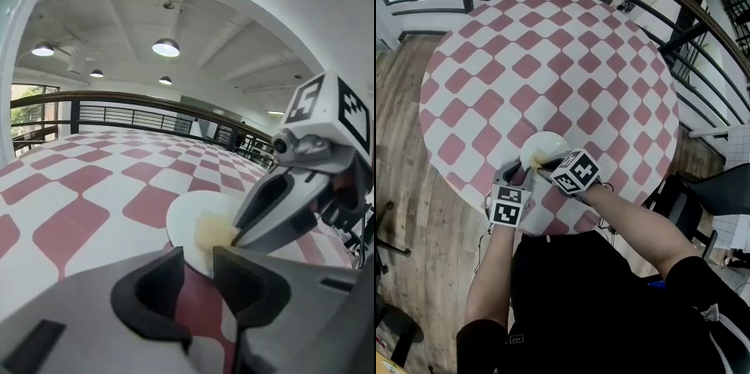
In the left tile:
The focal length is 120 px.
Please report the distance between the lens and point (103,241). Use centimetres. ~10.9cm
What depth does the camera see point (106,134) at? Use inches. ~19.0in
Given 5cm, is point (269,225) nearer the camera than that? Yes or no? no
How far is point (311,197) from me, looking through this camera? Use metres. ~0.065m
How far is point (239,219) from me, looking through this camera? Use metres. ~0.125m
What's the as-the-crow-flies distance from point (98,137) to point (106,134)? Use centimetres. ~8.1cm
